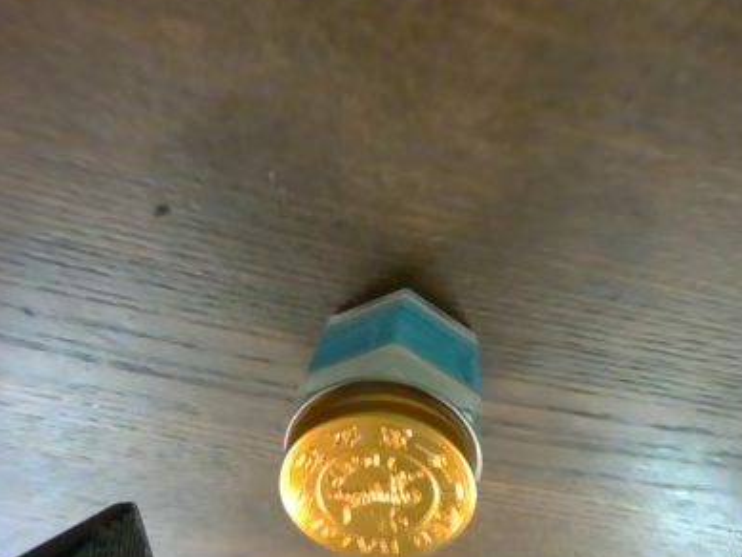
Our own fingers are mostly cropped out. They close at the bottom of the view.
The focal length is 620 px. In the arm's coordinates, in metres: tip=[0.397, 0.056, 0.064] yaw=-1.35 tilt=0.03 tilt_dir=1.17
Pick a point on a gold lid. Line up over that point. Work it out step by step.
Gold lid: pixel (378, 487)
Where the gripper would land: (455, 435)
Error right in the picture ≈ -0.014 m
Error up in the picture ≈ -0.009 m
Picture right, in the arm's axes = (cos(yaw), sin(yaw)) = (cos(-1.35), sin(-1.35)) = (0.219, -0.976)
Picture up, in the arm's axes = (-sin(yaw), cos(yaw)) = (0.976, 0.219)
Move = error right × picture right + error up × picture up = -0.014 × (0.219, -0.976) + (-0.009) × (0.976, 0.219) = (-0.012, 0.012) m
Goal = tip + move = (0.397, 0.056) + (-0.012, 0.012) = (0.385, 0.068) m
Distance to move = √((-0.012)² + 0.012²) = 0.017 m
Lined up before moving (within 0.02 m)? 0.017 < 0.02, so yes
